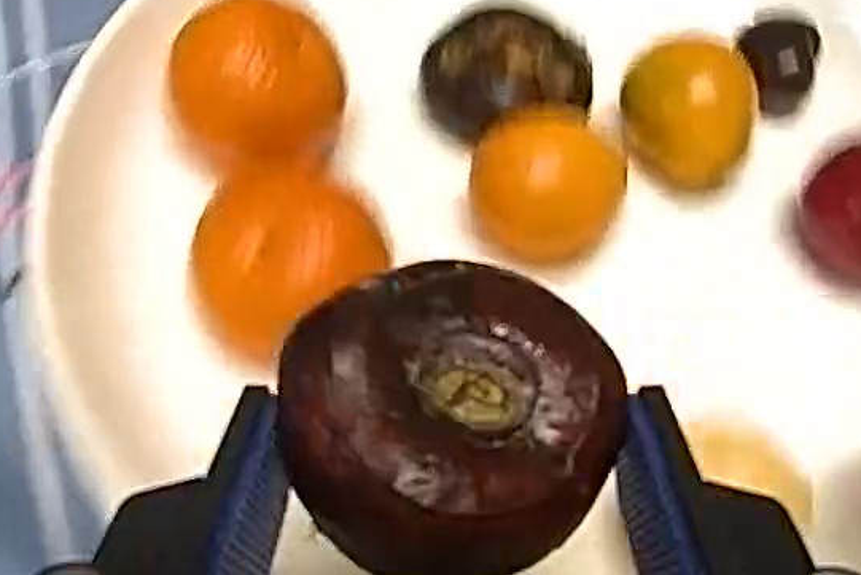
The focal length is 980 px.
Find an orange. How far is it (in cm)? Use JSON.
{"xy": [250, 72], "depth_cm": 22.5}
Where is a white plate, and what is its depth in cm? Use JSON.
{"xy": [701, 293], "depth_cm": 24.6}
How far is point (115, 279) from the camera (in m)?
0.211
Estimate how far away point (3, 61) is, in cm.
27.2
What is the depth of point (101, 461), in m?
0.170
